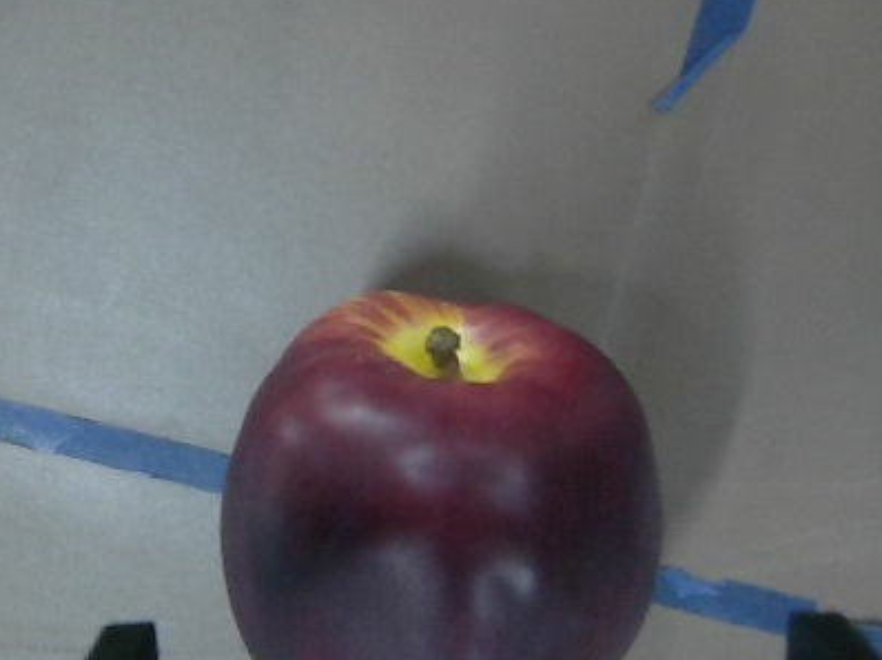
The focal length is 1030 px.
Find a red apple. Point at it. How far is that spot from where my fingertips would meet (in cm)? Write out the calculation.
Where the fingertips would meet: at (465, 641), depth ≈ 16.0 cm
Red apple: at (442, 503), depth ≈ 15.9 cm
Ahead = object depth − fingertip depth = 15.9 − 16.0 = -0.1 cm
Right of the fingertips ≈ -0.4 cm
Down from the fingertips ≈ -2.2 cm
Distance = √(ahead² + right² + down²) = √((-0.1)² + (-0.4)² + (-2.2)²) = 2.2 cm
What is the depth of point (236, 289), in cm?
22.2
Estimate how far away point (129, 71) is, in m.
0.215
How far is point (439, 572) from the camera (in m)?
0.159
